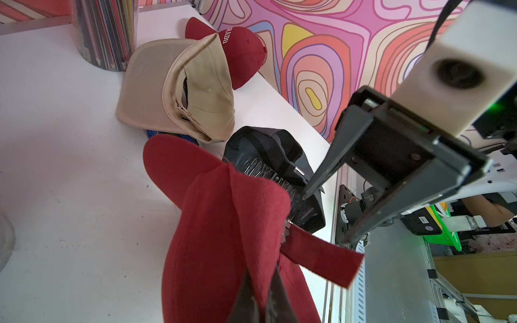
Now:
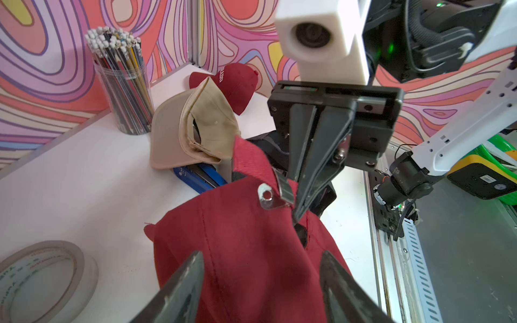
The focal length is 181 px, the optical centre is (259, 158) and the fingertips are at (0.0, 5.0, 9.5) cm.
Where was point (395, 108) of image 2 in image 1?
[475, 174]
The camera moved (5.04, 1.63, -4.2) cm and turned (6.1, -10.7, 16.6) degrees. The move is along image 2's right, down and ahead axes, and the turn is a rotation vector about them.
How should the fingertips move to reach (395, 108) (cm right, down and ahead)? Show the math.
Match in image 1: (475, 174)
Lens distortion: small
Without the rotation = (475, 174) rotated by (-6.1, 10.7, -16.6) degrees = (577, 113)
Shift in x = 577 - 395 = 182 px
Pixels from centre = 577 - 259 = 318 px
Depth = (focal length * move right - pixels from centre * move ahead) / shift = (181 * 5.04 - 318 * (-4.2)) / 182 = (912.24 - (-1335.6)) / 182 = 2247.84 / 182 = 12.4 cm
Right of the camera ~ 9.3 cm
Down from the camera ~ -3.2 cm
Offset = (right, down, depth) - fingertips = (9.3, -3.2, 12.4) - (0.0, 5.0, 9.5) = (9.3, -8.2, 2.9) cm
Between the fingers? no
